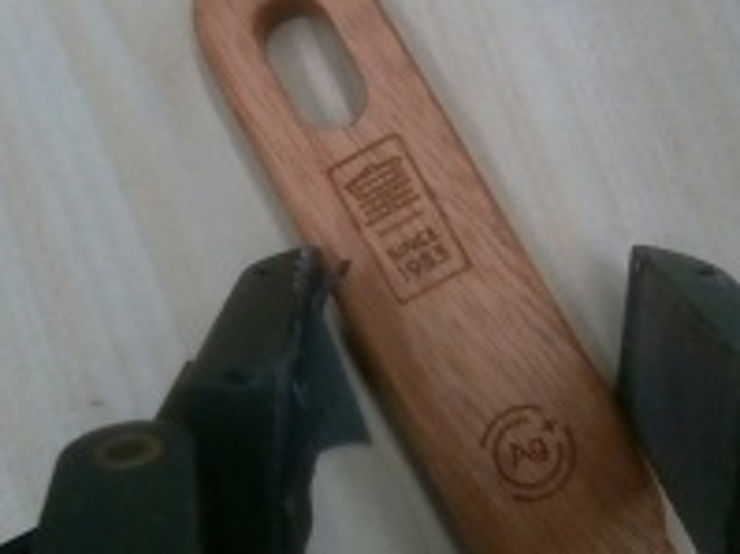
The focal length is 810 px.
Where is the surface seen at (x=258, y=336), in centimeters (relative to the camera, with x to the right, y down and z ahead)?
(-1.0, 0.6, 7.6)

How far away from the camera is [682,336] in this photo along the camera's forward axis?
0.259 ft

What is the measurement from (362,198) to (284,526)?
48mm

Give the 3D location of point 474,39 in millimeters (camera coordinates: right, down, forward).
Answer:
(15, -35, 116)

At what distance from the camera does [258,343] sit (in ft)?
0.247

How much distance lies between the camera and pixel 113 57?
119mm

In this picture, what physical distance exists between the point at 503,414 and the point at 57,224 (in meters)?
0.069

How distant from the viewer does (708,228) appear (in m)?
0.112

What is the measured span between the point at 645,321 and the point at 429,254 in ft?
0.097

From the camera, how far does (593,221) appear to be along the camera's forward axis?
0.113 metres

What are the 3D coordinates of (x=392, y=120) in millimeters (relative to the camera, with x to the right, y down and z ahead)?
(3, -21, 107)

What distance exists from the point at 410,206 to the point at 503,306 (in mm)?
18

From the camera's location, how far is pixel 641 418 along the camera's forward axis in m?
0.101

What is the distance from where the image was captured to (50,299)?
11.8 centimetres

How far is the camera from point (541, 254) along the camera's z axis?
4.48 inches

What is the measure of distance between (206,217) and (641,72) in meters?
0.066

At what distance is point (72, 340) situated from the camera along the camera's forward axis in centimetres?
11.7

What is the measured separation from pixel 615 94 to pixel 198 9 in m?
0.060
